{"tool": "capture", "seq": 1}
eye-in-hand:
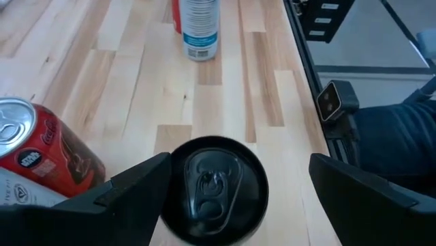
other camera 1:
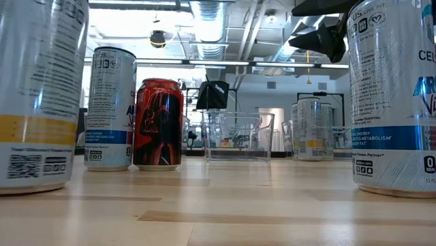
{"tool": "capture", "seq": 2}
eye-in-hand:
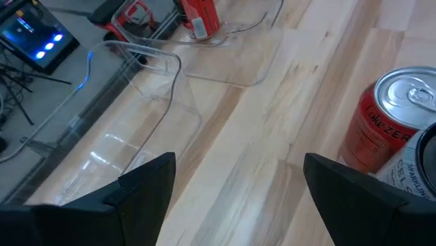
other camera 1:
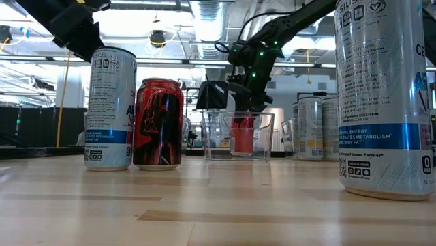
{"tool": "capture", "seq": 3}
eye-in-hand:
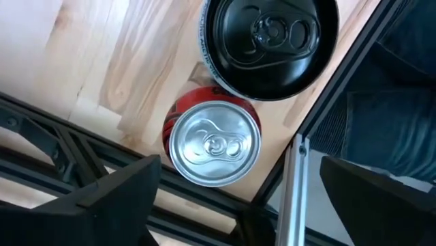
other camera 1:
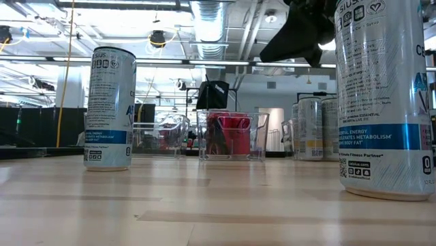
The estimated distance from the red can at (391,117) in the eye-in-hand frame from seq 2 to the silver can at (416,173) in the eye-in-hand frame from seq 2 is 5.8 centimeters.
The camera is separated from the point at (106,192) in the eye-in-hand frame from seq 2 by 6.6 centimeters.
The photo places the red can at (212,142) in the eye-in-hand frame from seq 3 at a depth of 12.7 centimeters.
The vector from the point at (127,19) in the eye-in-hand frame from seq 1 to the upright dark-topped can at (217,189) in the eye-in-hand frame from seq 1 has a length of 41.5 centimeters.
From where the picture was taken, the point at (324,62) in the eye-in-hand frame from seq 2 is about 33.5 centimeters away.
